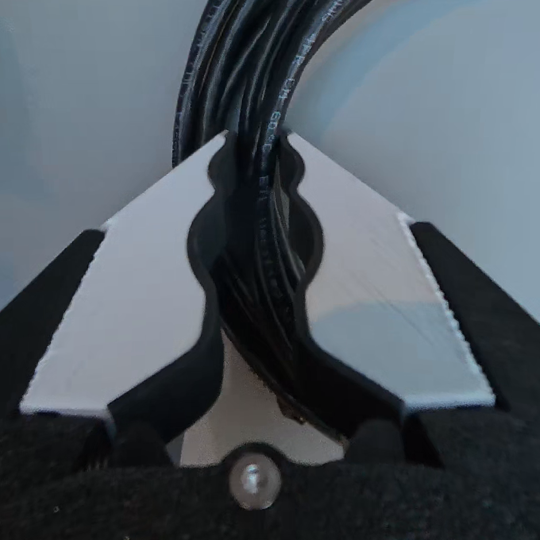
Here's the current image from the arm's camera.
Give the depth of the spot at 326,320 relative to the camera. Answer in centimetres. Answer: Around 7.9 centimetres.
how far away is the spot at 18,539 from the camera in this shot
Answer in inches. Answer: It's 2.1 inches away.
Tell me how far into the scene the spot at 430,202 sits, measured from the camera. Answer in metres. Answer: It's roughly 0.142 metres from the lens.
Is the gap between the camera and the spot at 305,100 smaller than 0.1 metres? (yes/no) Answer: no
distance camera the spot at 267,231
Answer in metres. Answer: 0.143 metres, roughly.
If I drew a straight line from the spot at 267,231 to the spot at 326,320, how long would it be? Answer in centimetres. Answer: Somewhere around 6.8 centimetres.
